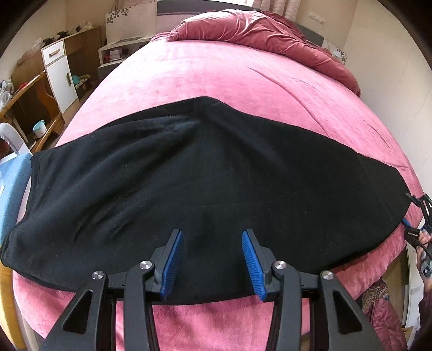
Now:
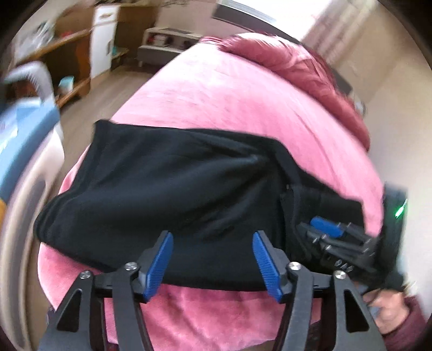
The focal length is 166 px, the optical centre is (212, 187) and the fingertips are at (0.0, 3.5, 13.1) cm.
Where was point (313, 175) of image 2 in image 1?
[274, 123]
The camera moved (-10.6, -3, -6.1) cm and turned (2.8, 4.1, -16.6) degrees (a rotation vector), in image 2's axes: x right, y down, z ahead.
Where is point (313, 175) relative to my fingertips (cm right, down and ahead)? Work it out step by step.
Match in image 1: (274, 123)
Lens distortion: too large to triangulate
Depth ≈ 28.2 cm
Right of the camera ≈ 19.7 cm
Down from the camera ≈ -2.4 cm
Offset = (right, down, depth) - fingertips = (19.7, -2.4, 28.2) - (0.0, 3.5, 13.1) = (19.7, -5.9, 15.1) cm
Would the fingertips close on that exact spot? no
